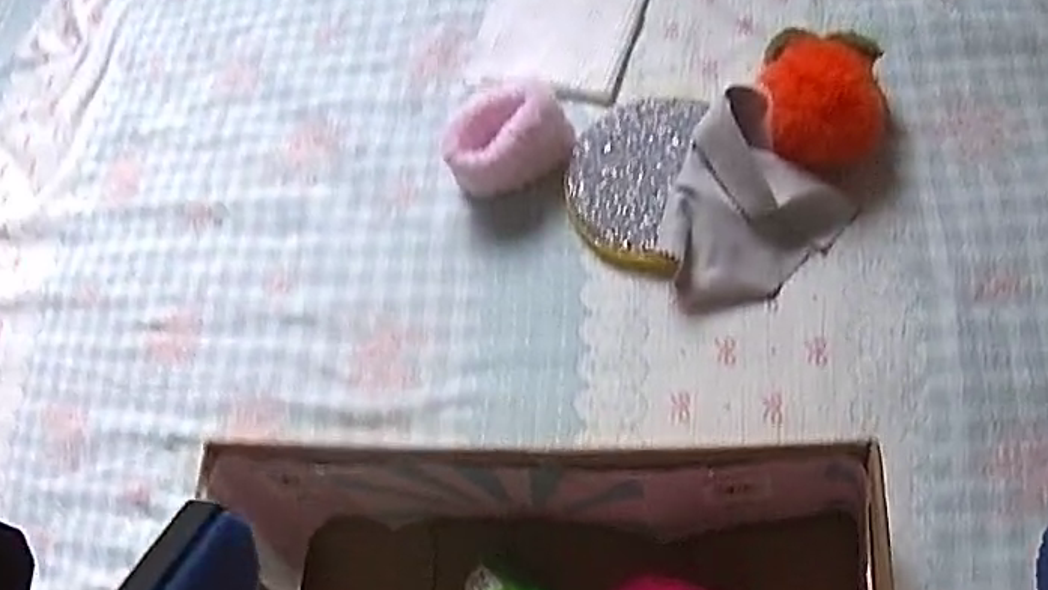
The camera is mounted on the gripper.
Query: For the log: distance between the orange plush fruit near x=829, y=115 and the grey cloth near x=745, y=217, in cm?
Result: 7.2 centimeters
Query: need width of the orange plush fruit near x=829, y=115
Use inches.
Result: 2.4 inches
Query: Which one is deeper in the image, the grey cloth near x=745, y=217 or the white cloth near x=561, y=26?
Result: the white cloth
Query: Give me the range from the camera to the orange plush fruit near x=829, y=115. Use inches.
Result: 18.8 inches
